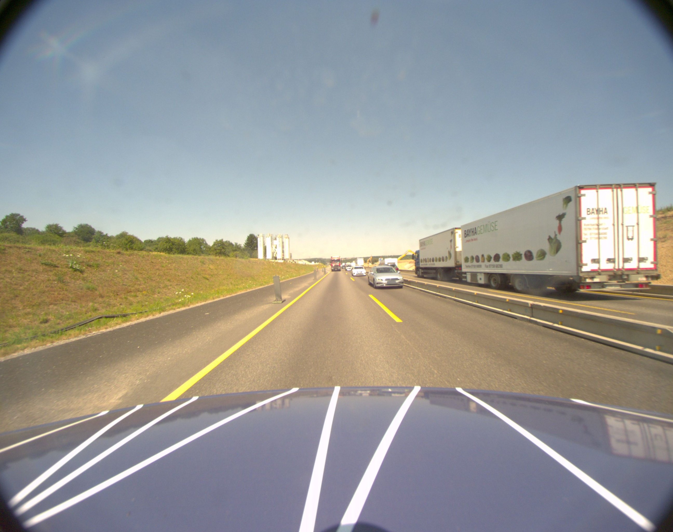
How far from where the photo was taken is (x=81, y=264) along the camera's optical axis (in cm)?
1186

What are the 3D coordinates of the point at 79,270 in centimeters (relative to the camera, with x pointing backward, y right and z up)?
(-1131, -1235, -8)

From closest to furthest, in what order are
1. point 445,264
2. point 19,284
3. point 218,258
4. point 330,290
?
1. point 19,284
2. point 330,290
3. point 445,264
4. point 218,258

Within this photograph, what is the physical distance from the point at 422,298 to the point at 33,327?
14.3 metres

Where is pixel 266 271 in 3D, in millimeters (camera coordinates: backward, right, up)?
(-37345, -11209, -411)

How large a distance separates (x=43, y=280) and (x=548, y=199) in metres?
20.4

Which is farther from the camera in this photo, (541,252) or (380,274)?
(380,274)

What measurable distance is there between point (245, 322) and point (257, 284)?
18.0m

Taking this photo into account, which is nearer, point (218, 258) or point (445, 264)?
point (445, 264)

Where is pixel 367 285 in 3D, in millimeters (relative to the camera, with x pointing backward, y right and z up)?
(-18441, 2313, -1343)

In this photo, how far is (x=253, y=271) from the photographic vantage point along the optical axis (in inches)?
1258

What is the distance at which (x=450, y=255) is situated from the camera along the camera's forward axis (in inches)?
693

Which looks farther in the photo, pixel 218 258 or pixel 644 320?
pixel 218 258

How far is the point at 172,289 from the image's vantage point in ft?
49.2

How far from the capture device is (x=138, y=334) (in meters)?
6.48

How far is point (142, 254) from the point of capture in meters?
16.6

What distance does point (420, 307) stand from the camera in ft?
29.1

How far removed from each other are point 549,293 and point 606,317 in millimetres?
3107

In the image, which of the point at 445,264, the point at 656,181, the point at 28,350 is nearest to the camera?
the point at 28,350

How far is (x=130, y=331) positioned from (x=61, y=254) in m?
9.15

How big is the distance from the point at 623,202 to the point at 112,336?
15493 millimetres

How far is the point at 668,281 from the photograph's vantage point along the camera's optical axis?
7.37 metres

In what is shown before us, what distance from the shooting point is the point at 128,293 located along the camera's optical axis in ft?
39.5
